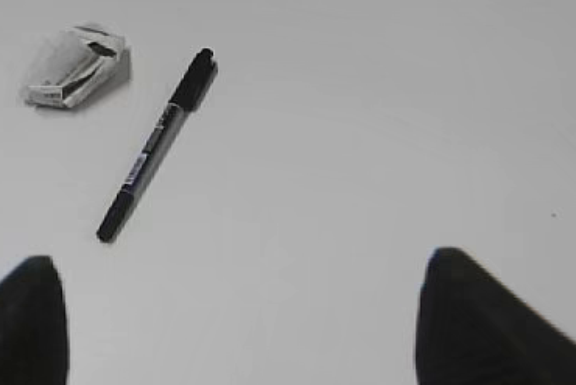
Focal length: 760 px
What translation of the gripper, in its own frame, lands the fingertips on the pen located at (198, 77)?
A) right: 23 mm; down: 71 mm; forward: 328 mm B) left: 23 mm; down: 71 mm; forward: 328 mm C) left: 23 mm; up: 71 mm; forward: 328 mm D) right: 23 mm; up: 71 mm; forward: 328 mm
B
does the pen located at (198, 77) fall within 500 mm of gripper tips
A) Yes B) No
A
